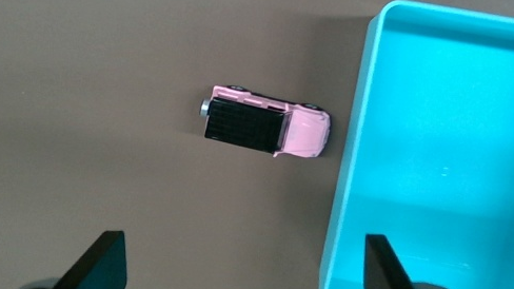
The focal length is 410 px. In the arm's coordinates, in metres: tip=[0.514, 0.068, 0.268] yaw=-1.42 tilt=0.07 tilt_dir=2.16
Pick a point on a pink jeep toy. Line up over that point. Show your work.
Pink jeep toy: pixel (264, 123)
Spot straight below the gripper: (276, 121)
Error right in the image ≈ -0.011 m
Error up in the image ≈ -0.002 m
Image right, in the arm's axes = (cos(yaw), sin(yaw)) = (cos(-1.42), sin(-1.42)) = (0.150, -0.989)
Image up, in the arm's axes = (-sin(yaw), cos(yaw)) = (0.989, 0.150)
Move = error right * image right + error up * image up = -0.011 * (0.150, -0.989) + (-0.002) * (0.989, 0.150) = (-0.004, 0.011) m
New position = tip + move = (0.514, 0.068) + (-0.004, 0.011) = (0.510, 0.079) m
Distance to move = sqrt((-0.004)^2 + 0.011^2) = 0.012 m
Lined up already (within 0.02 m)? 0.012 < 0.02, so yes
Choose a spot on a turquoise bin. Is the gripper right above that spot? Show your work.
Turquoise bin: pixel (483, 145)
Spot straight below the gripper: (276, 121)
Error right in the image ≈ 0.215 m
Error up in the image ≈ -0.035 m
Image right, in the arm's axes = (cos(yaw), sin(yaw)) = (cos(-1.42), sin(-1.42)) = (0.150, -0.989)
Image up, in the arm's axes = (-sin(yaw), cos(yaw)) = (0.989, 0.150)
Move = error right * image right + error up * image up = 0.215 * (0.150, -0.989) + (-0.035) * (0.989, 0.150) = (-0.002, -0.218) m
New position = tip + move = (0.514, 0.068) + (-0.002, -0.218) = (0.512, -0.150) m
Distance to move = sqrt((-0.002)^2 + (-0.218)^2) = 0.218 m
Lined up (within 0.02 m)? 0.218 >= 0.02, so no
